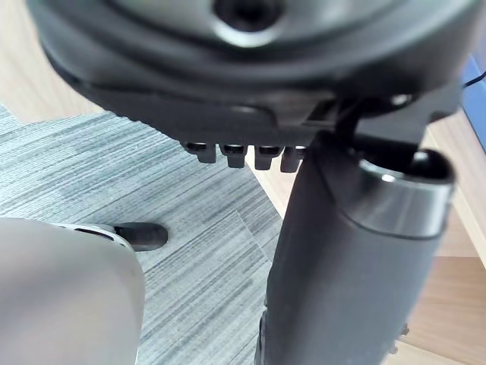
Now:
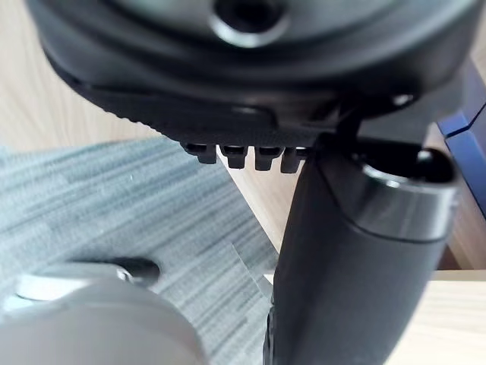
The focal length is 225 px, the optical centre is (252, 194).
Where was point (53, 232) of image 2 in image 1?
[66, 198]
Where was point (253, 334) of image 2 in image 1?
[258, 294]
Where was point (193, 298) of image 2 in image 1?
[200, 261]
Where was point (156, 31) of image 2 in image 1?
on the gripper
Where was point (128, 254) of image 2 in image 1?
[138, 219]
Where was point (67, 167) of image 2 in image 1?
[75, 138]
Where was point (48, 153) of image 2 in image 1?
[55, 124]
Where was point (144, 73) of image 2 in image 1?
on the gripper
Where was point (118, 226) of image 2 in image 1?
[126, 194]
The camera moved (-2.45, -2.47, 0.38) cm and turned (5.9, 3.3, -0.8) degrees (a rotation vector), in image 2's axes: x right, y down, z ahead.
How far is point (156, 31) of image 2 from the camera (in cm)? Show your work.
Same point in image 1: it moves with the camera, so can't triangulate
Depth by eye ≈ 3.9 cm
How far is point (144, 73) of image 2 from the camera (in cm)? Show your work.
Same point in image 1: it moves with the camera, so can't triangulate
Depth by eye ≈ 4.5 cm
